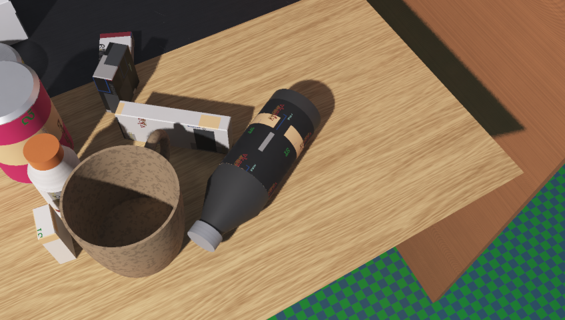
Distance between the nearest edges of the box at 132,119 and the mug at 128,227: 0.018 meters
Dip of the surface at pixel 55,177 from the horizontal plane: 64 deg
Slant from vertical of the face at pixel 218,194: 61 deg
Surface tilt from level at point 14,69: 0 deg
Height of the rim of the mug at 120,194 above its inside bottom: 0.082 meters
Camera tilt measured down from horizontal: 59 deg
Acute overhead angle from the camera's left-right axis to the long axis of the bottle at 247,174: 59 deg
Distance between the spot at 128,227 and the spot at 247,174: 0.130 meters
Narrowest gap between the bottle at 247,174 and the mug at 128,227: 0.004 meters
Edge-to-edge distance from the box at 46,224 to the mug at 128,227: 0.014 meters
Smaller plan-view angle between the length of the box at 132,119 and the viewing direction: 84 deg
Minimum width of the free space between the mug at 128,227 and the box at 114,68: 0.081 meters
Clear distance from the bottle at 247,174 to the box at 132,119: 0.011 meters
